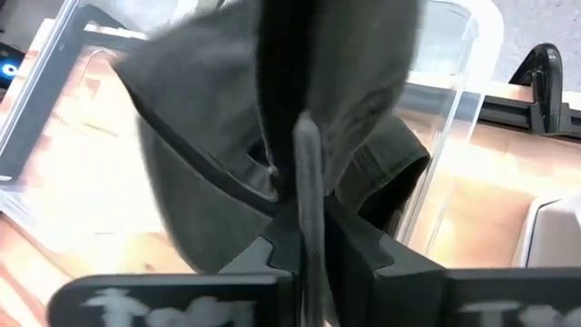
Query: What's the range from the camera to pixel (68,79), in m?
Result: About 0.553m.
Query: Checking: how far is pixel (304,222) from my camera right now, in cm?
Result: About 8.0cm.
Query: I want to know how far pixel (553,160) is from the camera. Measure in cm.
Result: About 23.3cm.
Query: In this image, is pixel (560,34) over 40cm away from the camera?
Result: Yes.
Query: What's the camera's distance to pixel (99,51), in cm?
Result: About 53.8cm.
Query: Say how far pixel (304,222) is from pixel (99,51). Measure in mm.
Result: About 620mm.
